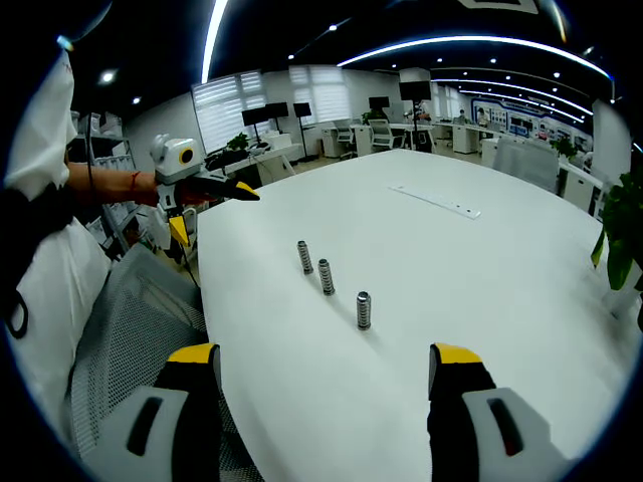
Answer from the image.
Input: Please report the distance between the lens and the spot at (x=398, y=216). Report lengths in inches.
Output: The spot at (x=398, y=216) sits about 18 in away.
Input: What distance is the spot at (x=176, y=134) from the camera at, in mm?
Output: It's roughly 3136 mm from the lens.
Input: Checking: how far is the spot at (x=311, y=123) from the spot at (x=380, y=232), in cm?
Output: Estimated: 509 cm.
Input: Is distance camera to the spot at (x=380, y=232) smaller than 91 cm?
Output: yep
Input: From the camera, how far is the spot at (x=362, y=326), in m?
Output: Maybe 0.25 m.
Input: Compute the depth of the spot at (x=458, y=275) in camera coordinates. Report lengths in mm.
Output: 285 mm from the camera.
